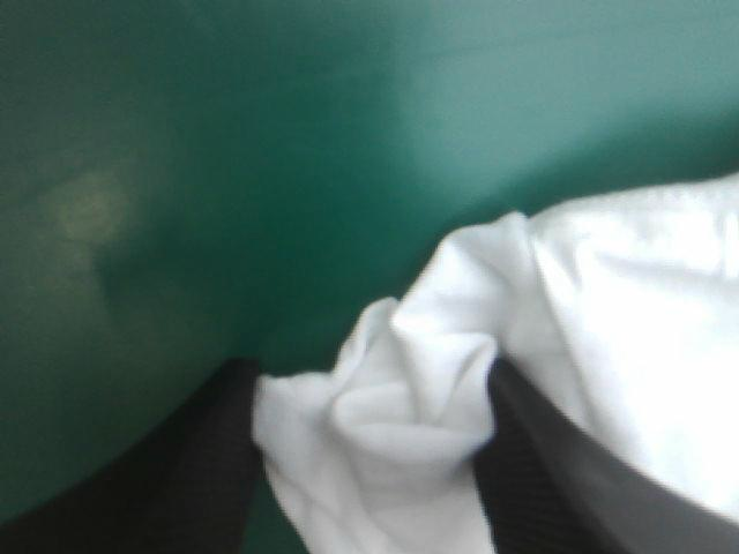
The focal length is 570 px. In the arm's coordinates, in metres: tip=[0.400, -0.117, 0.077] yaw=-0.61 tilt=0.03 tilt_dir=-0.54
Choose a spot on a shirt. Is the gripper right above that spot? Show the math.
Shirt: pixel (398, 403)
Where the gripper would land: (372, 398)
Error right in the picture: about 0.005 m
Error up in the picture: about 0.001 m
Picture right, in the arm's axes = (cos(yaw), sin(yaw)) = (cos(-0.61), sin(-0.61)) = (0.820, -0.573)
Picture up, in the arm's axes = (-sin(yaw), cos(yaw)) = (0.573, 0.820)
Move = error right * picture right + error up * picture up = 0.005 * (0.820, -0.573) + 0.001 * (0.573, 0.820) = (0.005, -0.002) m
New position = tip + move = (0.400, -0.117) + (0.005, -0.002) = (0.405, -0.119) m
Length of the move = sqrt(0.005^2 + (-0.002)^2) = 0.005 m
Lined up (within 0.02 m)? 0.005 < 0.02, so yes
